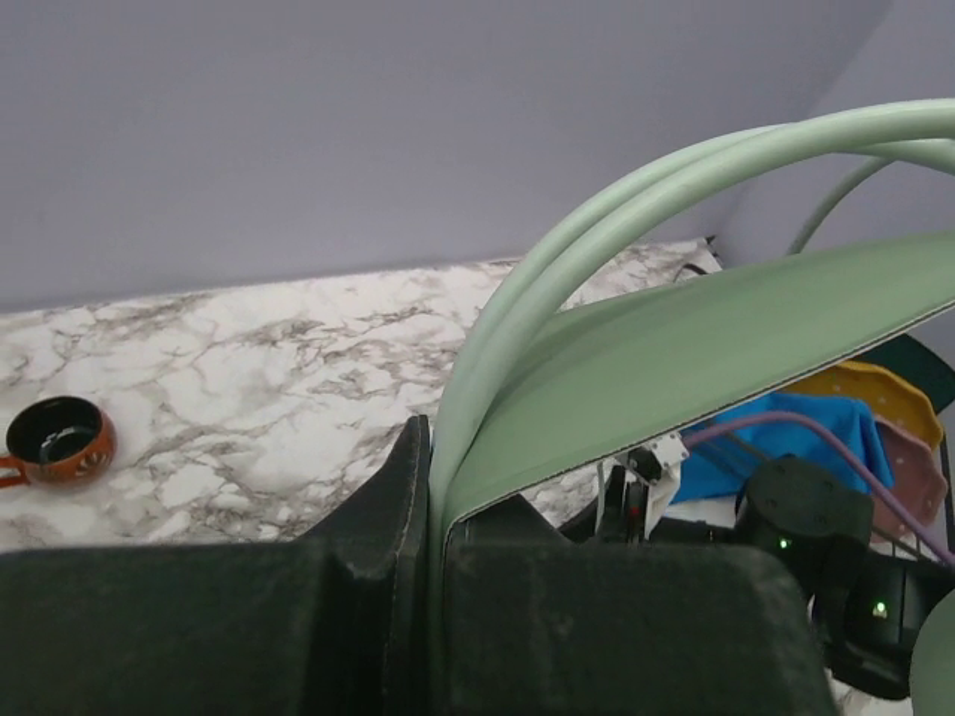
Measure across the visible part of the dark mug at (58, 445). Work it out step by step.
Actual span ≈ 8.3 cm
Opposite edges: (58, 397), (58, 487)
Span in the image = 487 - 397 = 90 px
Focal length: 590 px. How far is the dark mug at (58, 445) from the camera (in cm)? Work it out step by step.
Depth = focal length · actual span / span in the image = 590 · 8.3 / 90 = 54.4 cm
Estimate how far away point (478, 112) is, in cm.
65.2
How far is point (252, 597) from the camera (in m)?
0.03
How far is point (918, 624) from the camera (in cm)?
34.3
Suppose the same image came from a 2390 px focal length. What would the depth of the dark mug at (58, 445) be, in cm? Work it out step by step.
Depth = focal length · actual span / span in the image = 2390 · 8.3 / 90 = 220.4 cm
